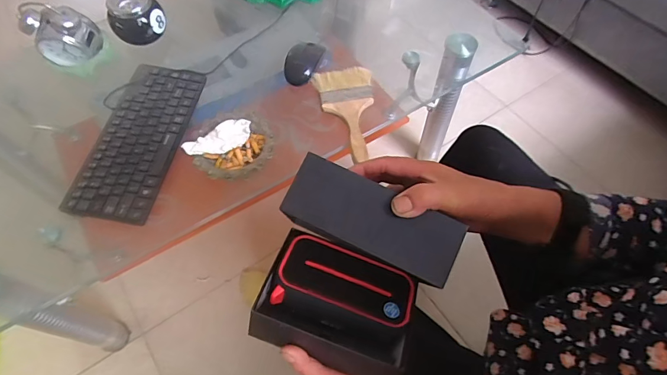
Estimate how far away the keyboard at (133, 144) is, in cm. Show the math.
Edges: (165, 67), (99, 218)
Real size ≈ 26.8 cm
Apparent size = √((165 − 99)² + (218 − 67)²) = 165 px
Focal length ≈ 390 px
Distance from the camera = focal length × real size / apparent size = 390 × 26.8 / 165 = 63.3 cm
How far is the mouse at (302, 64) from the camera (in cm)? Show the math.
Edges: (312, 42), (291, 84)
Real size ≈ 8.7 cm
Apparent size = √((312 − 291)² + (84 − 42)²) = 47 px
Distance from the camera = focal length × real size / apparent size = 390 × 8.7 / 47 = 72.2 cm
